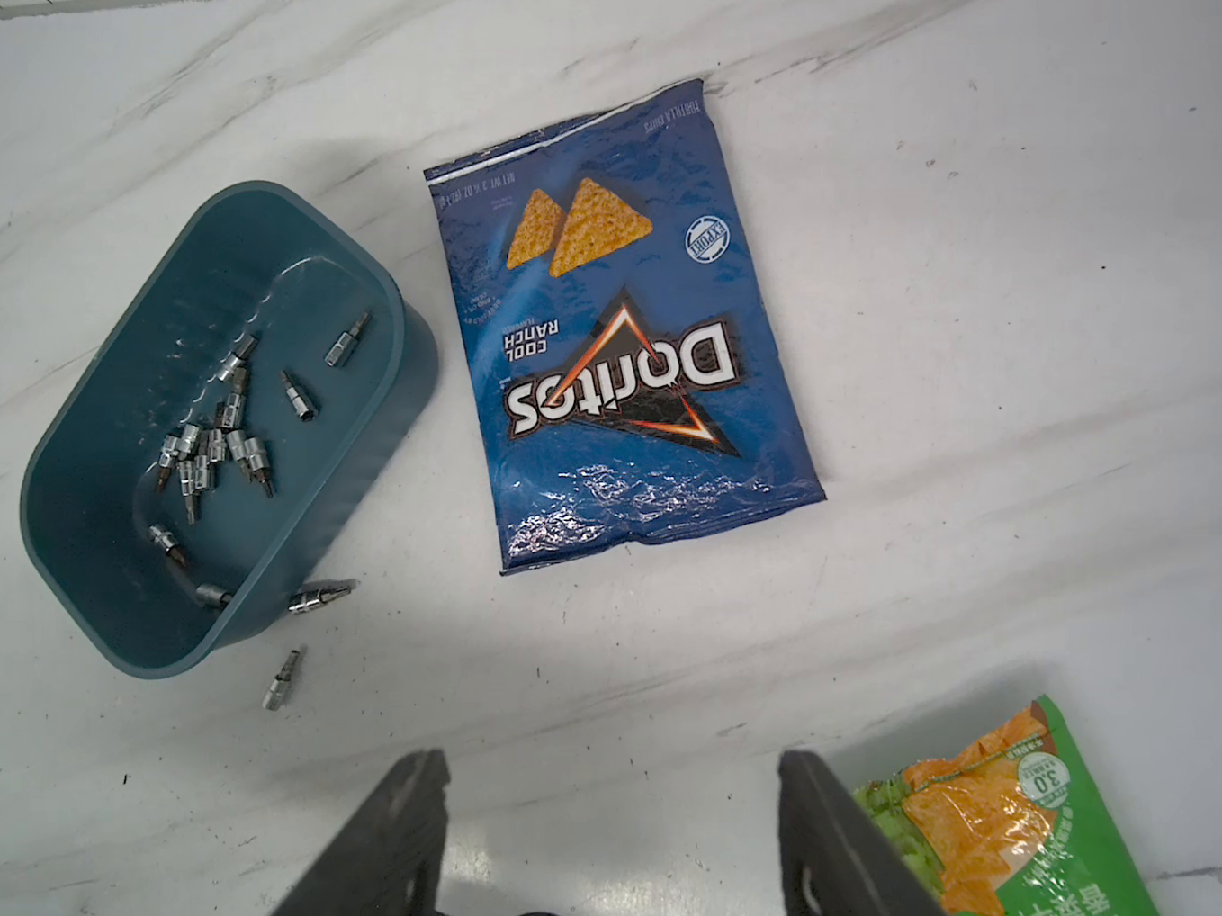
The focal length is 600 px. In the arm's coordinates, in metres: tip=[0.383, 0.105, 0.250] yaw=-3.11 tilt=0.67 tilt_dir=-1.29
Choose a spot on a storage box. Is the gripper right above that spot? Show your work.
Storage box: pixel (77, 500)
Spot straight below the gripper: (700, 629)
Error right in the image ≈ -0.372 m
Error up in the image ≈ 0.065 m
Image right, in the arm's axes = (cos(yaw), sin(yaw)) = (cos(-3.11), sin(-3.11)) = (-1.000, -0.032)
Image up, in the arm's axes = (-sin(yaw), cos(yaw)) = (0.032, -1.000)
Move = error right × image right + error up × image up = -0.372 × (-1.000, -0.032) + 0.065 × (0.032, -1.000) = (0.374, -0.053) m
New position = tip + move = (0.383, 0.105) + (0.374, -0.053) = (0.757, 0.052) m
Length of the move = √(0.374² + (-0.053)²) = 0.378 m
Lined up (within 0.02 m)? 0.378 ≥ 0.02, so no
